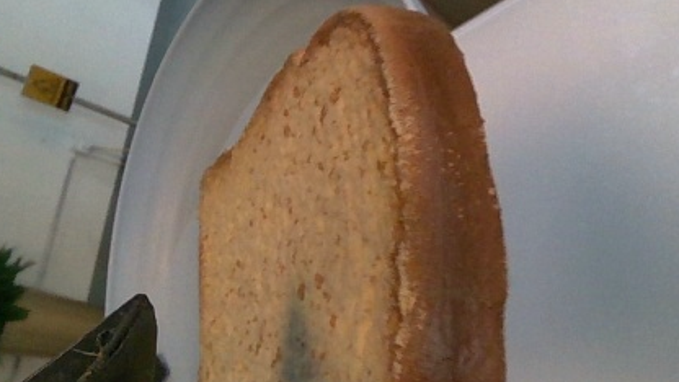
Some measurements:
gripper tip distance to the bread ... 1.6 cm
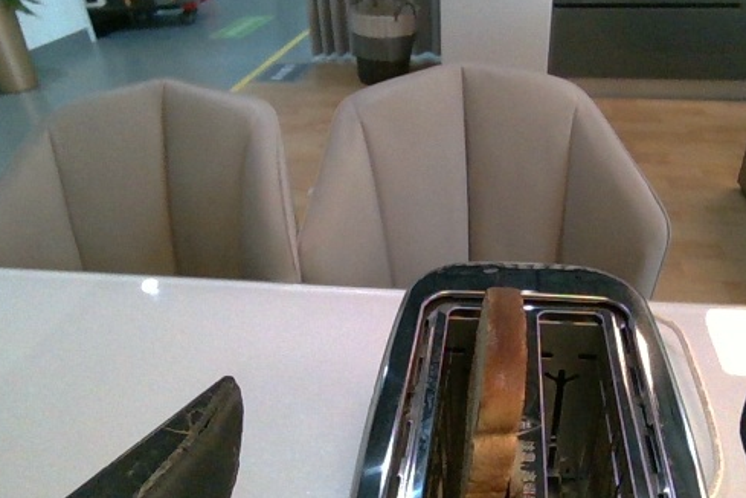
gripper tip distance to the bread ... 16.9 cm
